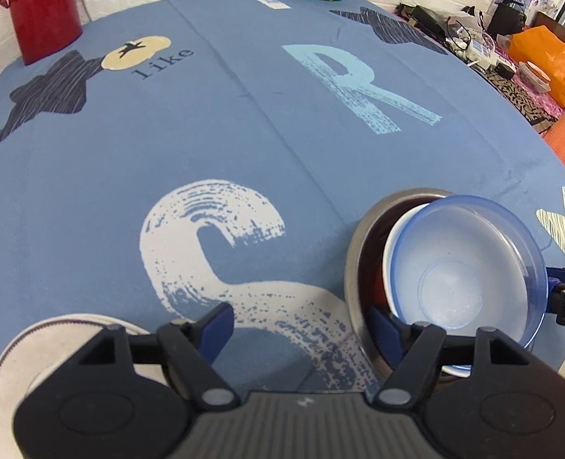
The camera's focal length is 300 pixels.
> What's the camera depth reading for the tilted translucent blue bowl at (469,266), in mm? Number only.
156
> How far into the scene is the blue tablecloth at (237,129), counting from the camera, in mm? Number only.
263
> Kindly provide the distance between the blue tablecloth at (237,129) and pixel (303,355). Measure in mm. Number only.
198
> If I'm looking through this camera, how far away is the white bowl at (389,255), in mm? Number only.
144
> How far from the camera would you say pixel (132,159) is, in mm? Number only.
235
